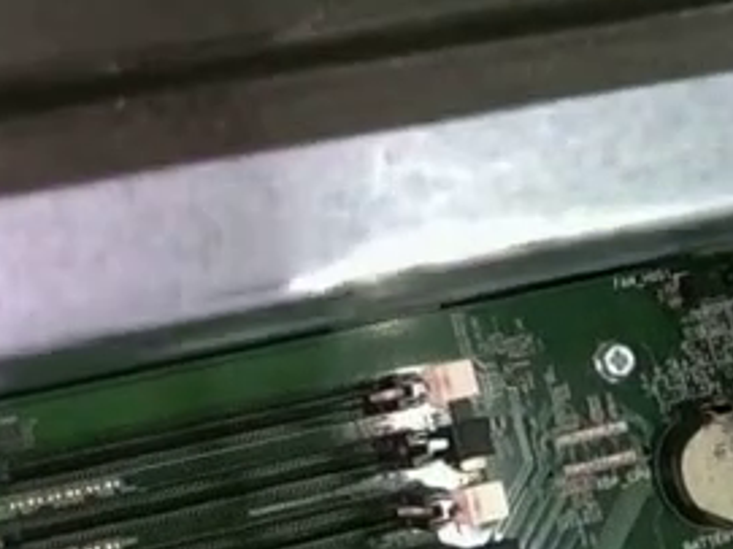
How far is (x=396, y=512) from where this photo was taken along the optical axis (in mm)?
195

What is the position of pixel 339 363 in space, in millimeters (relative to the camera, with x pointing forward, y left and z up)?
(199, 5, -16)

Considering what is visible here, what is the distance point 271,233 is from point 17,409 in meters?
0.15

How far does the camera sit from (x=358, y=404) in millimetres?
197

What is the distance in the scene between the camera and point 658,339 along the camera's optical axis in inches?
8.72

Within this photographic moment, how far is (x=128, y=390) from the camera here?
0.19 metres

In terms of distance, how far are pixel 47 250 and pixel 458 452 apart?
150 mm

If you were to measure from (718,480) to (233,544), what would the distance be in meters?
0.09

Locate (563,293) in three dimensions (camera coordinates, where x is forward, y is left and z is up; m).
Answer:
(0.217, -0.037, -0.004)

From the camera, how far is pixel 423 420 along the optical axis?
0.644ft

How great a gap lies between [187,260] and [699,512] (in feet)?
0.61

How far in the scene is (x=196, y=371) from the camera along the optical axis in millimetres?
191

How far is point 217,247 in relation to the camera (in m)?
0.04

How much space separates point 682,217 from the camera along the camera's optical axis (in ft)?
0.17

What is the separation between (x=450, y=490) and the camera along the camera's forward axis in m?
0.19

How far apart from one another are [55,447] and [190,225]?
0.484 ft

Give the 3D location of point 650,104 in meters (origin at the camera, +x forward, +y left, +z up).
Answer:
(0.052, -0.013, 0.008)
